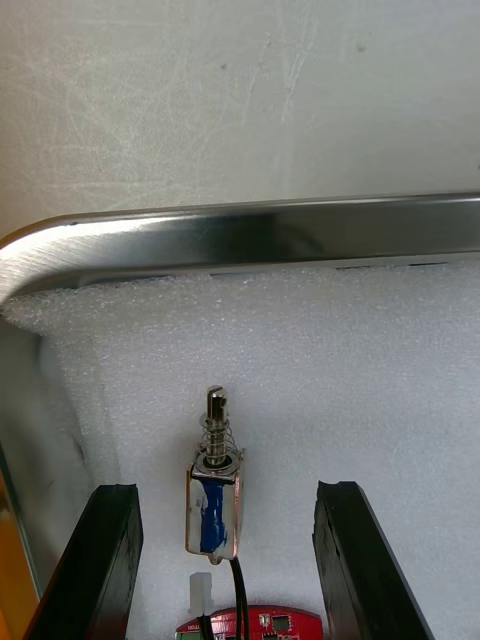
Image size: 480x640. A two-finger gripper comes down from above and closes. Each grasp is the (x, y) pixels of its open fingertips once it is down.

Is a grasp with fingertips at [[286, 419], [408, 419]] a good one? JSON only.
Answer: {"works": false, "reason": "misses"}

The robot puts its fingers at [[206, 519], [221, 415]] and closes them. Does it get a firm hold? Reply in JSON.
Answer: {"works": false, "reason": "too_narrow"}

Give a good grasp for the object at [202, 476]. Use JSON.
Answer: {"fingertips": [[151, 468], [274, 470]]}

